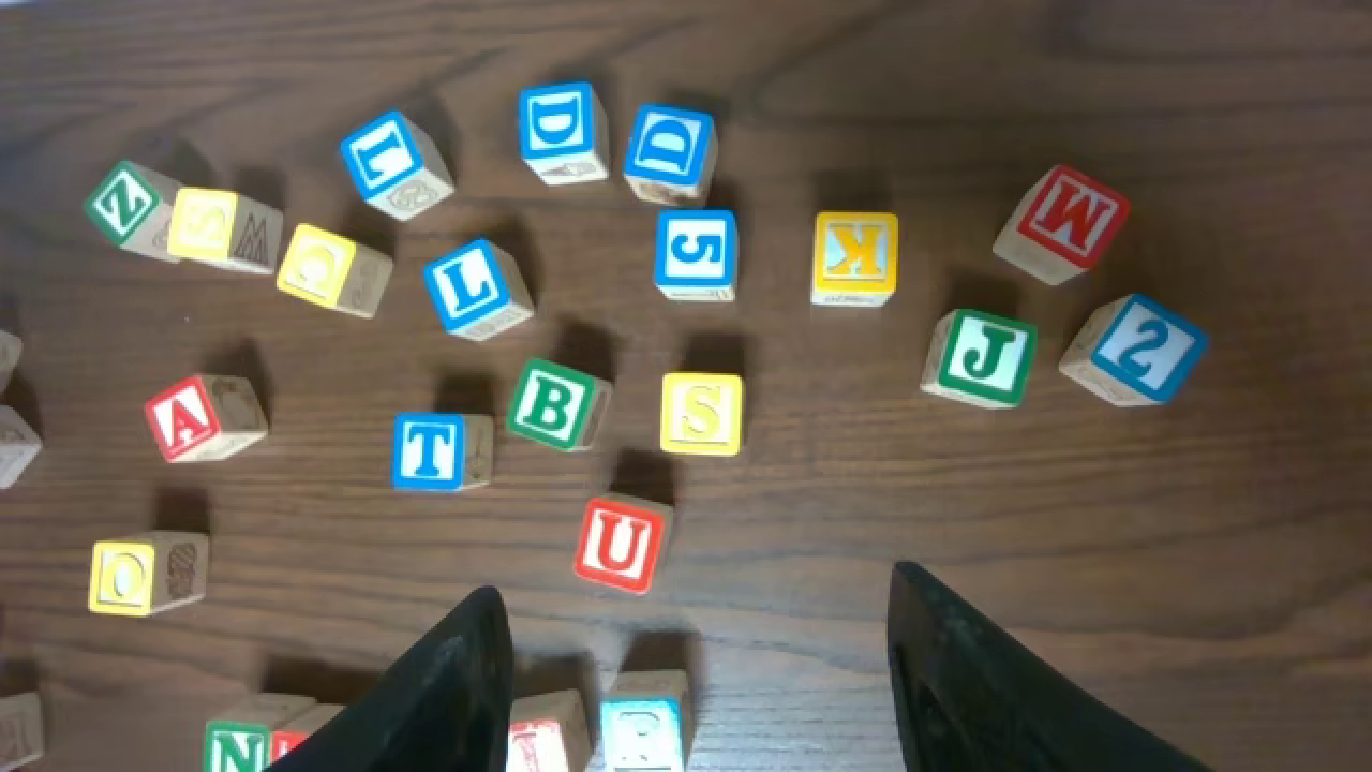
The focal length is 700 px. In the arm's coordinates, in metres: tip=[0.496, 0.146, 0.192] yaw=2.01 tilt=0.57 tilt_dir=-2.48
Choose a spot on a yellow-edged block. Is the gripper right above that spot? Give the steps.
Yellow-edged block: pixel (854, 234)
Where the gripper would land: (747, 526)
Gap right in the image ≈ 0.043 m
Gap up in the image ≈ 0.110 m
Image right, in the arm's axes = (cos(yaw), sin(yaw)) = (cos(2.01), sin(2.01)) = (-0.425, 0.905)
Image up, in the arm's axes = (-sin(yaw), cos(yaw)) = (-0.905, -0.425)
Move = gap right × image right + gap up × image up = 0.043 × (-0.425, 0.905) + 0.110 × (-0.905, -0.425) = (-0.118, -0.008) m
Target = tip + move = (0.496, 0.146) + (-0.118, -0.008) = (0.378, 0.138) m
Length of the move = √((-0.118)² + (-0.008)²) = 0.118 m
Lined up (within 0.02 m)? 0.118 ≥ 0.02, so no
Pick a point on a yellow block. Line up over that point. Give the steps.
Yellow block: pixel (702, 395)
Where the gripper would land: (747, 526)
Gap right in the image ≈ -0.015 m
Gap up in the image ≈ 0.051 m
Image right, in the arm's axes = (cos(yaw), sin(yaw)) = (cos(2.01), sin(2.01)) = (-0.425, 0.905)
Image up, in the arm's axes = (-sin(yaw), cos(yaw)) = (-0.905, -0.425)
Move = gap right × image right + gap up × image up = -0.015 × (-0.425, 0.905) + 0.051 × (-0.905, -0.425) = (-0.040, -0.035) m
Target = tip + move = (0.496, 0.146) + (-0.040, -0.035) = (0.456, 0.111) m
Length of the move = √((-0.040)² + (-0.035)²) = 0.053 m
Lined up already (within 0.02 m)? 0.053 ≥ 0.02, so no
